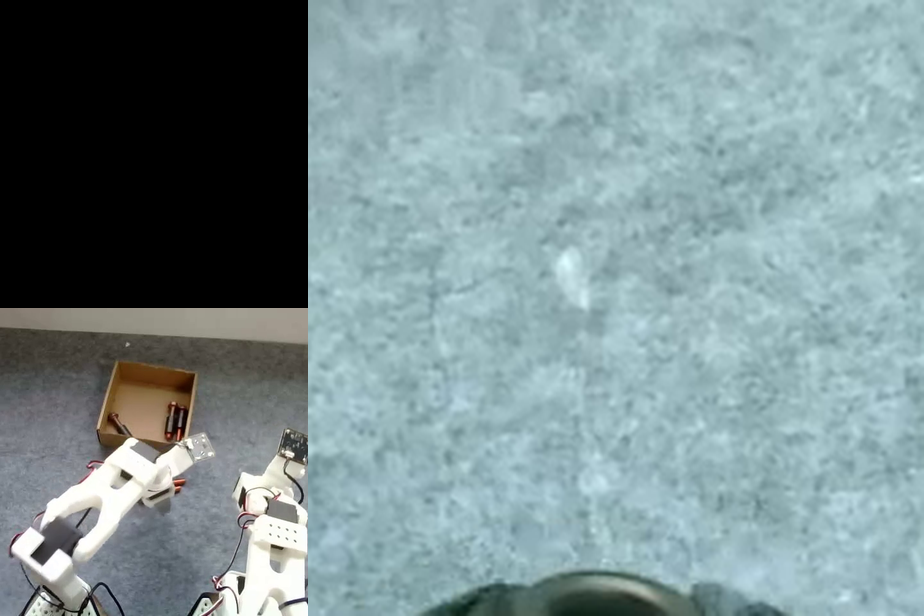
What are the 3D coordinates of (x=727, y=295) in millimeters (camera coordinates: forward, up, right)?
(180, 2, 17)

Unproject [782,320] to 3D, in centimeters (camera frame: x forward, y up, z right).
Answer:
(17.8, -0.2, 2.4)

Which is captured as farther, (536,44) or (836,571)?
(536,44)

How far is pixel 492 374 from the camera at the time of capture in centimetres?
18.1

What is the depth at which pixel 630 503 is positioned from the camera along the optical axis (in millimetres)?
174

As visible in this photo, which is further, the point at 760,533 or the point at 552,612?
the point at 760,533

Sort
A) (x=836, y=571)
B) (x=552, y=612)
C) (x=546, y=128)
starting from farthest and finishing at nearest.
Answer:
(x=546, y=128) → (x=836, y=571) → (x=552, y=612)

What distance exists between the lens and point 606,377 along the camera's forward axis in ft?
0.587

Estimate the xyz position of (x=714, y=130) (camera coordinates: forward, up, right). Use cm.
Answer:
(18.6, 2.7, 1.5)

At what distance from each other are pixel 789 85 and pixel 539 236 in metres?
0.044

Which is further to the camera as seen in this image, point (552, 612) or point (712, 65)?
point (712, 65)

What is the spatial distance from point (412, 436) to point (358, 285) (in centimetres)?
2.5

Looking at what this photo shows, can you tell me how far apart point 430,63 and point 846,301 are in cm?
7.4

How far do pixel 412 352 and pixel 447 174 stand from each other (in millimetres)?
28

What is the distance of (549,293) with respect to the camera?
0.183 meters

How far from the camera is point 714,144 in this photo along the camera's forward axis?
0.185 metres

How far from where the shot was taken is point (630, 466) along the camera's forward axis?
6.91 inches

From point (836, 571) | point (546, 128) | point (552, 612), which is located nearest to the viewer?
point (552, 612)

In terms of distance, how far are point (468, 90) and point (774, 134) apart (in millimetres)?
48

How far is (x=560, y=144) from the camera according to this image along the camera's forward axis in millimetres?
188

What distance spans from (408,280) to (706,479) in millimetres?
54

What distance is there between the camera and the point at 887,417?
17.3 centimetres

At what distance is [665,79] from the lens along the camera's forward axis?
0.618 ft
